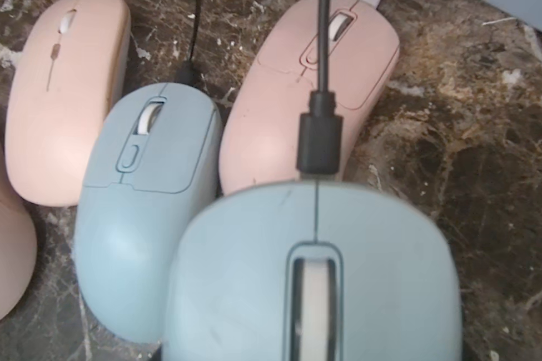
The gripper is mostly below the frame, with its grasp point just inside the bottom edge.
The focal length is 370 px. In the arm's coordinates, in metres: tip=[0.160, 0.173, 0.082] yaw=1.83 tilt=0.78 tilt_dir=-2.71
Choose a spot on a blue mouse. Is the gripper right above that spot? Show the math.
Blue mouse: at (151, 181)
Where the gripper would land: (312, 341)
Gap right in the picture ≈ -0.074 m
Gap up in the picture ≈ 0.045 m
Picture right, in the arm's axes = (cos(yaw), sin(yaw)) = (cos(1.83), sin(1.83)) = (-0.256, 0.967)
Picture up, in the arm's axes = (-sin(yaw), cos(yaw)) = (-0.967, -0.256)
Move = gap right × picture right + gap up × picture up = -0.074 × (-0.256, 0.967) + 0.045 × (-0.967, -0.256) = (-0.025, -0.083) m
New position = tip + move = (0.160, 0.173) + (-0.025, -0.083) = (0.135, 0.090) m
Length of the move = √((-0.025)² + (-0.083)²) = 0.087 m
Lined up (within 0.02 m)? 0.087 ≥ 0.02, so no
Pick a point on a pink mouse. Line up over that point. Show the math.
Pink mouse: at (258, 146)
Where the gripper would land: (312, 341)
Gap right in the picture ≈ -0.029 m
Gap up in the picture ≈ 0.058 m
Picture right, in the arm's axes = (cos(yaw), sin(yaw)) = (cos(1.83), sin(1.83)) = (-0.256, 0.967)
Picture up, in the arm's axes = (-sin(yaw), cos(yaw)) = (-0.967, -0.256)
Move = gap right × picture right + gap up × picture up = -0.029 × (-0.256, 0.967) + 0.058 × (-0.967, -0.256) = (-0.049, -0.043) m
New position = tip + move = (0.160, 0.173) + (-0.049, -0.043) = (0.111, 0.130) m
Length of the move = √((-0.049)² + (-0.043)²) = 0.065 m
Lined up to begin with (within 0.02 m)? 0.065 ≥ 0.02, so no
